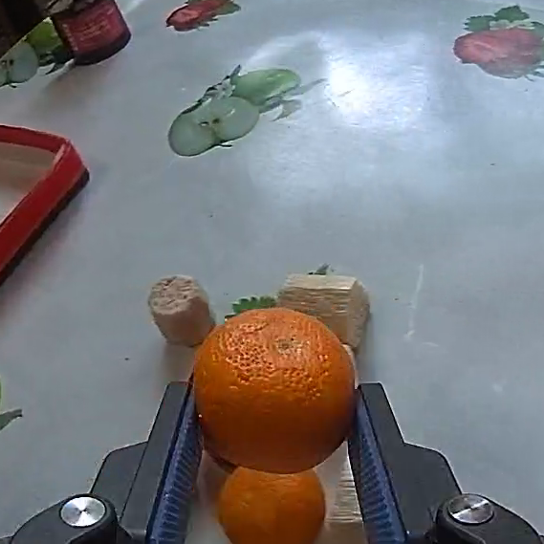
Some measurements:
Question: Which is narrower in reality: the orange at (273, 381) or the small jar?
Answer: orange

Question: one word, left or right: which side of the orange at (273, 381) is the small jar on in the picture?
Answer: left

Question: Looking at the small jar, would the orange at (273, 381) have to come closer to the camera or go farther from it to end up there?
Answer: farther

Question: Image-space vertical direction of the small jar relative to the orange at (273, 381): up or down?
Answer: up

